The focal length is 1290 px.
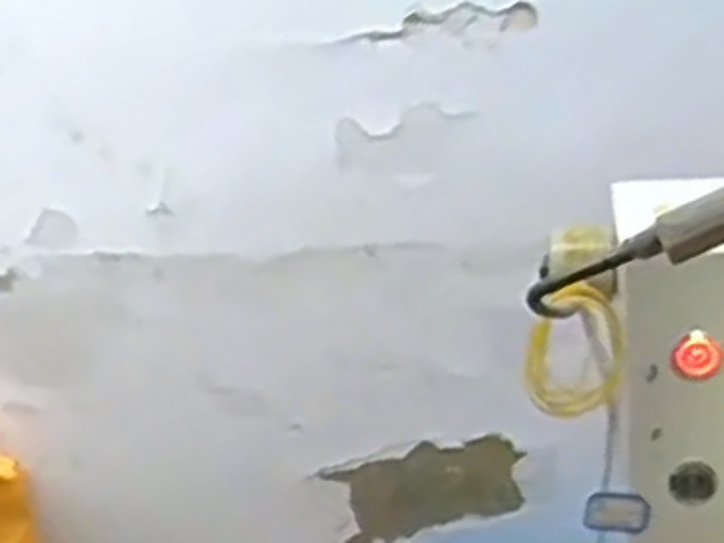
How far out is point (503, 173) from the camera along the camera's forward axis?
0.79 meters

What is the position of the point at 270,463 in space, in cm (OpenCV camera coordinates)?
(-6.2, 13.0, 87.1)

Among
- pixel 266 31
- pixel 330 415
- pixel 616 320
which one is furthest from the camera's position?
pixel 330 415

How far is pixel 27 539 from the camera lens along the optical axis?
0.89m

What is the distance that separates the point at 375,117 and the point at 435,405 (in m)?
0.20

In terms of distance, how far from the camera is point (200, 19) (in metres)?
0.78

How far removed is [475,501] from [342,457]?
95 millimetres

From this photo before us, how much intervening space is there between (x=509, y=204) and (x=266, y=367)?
0.19m

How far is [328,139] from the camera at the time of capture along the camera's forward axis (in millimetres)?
796

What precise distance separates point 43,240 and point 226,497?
213 millimetres

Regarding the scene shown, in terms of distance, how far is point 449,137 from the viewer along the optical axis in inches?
31.07

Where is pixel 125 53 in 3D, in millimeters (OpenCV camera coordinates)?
(-141, -130, 792)

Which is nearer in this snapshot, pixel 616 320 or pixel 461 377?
pixel 616 320

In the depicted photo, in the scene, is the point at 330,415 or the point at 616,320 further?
the point at 330,415

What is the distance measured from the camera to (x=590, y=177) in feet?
2.59

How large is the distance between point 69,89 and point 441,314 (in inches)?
10.55

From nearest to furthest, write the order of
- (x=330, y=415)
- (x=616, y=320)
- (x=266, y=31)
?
(x=616, y=320) < (x=266, y=31) < (x=330, y=415)

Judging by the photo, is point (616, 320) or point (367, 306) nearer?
point (616, 320)

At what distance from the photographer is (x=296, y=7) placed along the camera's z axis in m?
0.77

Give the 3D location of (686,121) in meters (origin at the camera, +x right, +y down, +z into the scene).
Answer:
(0.194, -0.089, 0.767)

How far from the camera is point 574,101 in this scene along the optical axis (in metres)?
0.78

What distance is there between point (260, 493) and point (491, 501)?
6.23 inches

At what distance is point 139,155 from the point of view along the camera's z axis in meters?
0.81
